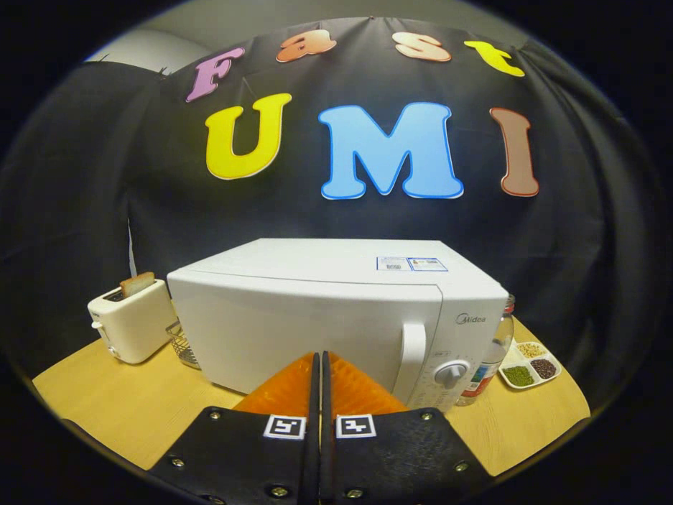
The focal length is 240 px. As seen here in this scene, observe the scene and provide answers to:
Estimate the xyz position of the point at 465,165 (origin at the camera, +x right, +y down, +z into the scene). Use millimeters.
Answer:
(313, -243, 471)

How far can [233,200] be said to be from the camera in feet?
2.081

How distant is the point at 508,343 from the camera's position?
0.218m

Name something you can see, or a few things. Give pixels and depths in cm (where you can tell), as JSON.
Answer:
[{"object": "vertical door handle", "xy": [413, 360], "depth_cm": 17.8}, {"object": "microwave", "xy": [321, 316], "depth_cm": 20.7}, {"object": "worktop", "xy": [135, 403]}, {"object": "control dial", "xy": [452, 373], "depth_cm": 19.5}]

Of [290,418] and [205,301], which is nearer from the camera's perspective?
[290,418]

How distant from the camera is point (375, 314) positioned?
19.7cm

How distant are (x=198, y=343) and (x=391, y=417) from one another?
0.309m

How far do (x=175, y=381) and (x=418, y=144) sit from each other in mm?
793

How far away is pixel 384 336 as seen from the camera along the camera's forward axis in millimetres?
200

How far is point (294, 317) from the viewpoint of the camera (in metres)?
0.213

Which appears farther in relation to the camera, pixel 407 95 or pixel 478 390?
pixel 407 95

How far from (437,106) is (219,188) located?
676 millimetres

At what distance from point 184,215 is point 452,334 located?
0.820 meters

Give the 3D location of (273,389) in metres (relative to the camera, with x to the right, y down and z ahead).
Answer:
(-0.029, 0.073, 0.089)

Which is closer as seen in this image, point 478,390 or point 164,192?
point 478,390

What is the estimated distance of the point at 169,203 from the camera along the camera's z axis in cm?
66.5

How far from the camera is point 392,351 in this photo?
0.670ft

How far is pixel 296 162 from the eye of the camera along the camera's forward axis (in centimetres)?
57.9
